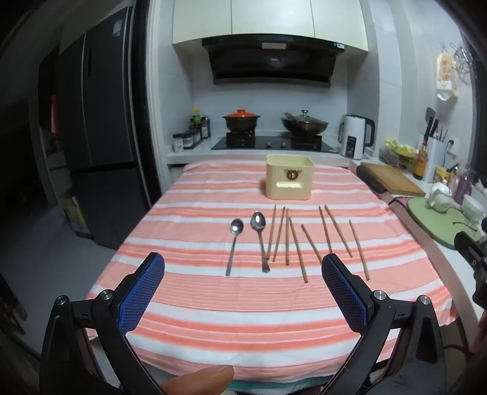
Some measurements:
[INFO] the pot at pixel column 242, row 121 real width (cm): 19.8
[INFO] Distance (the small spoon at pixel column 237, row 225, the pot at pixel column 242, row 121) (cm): 81.3
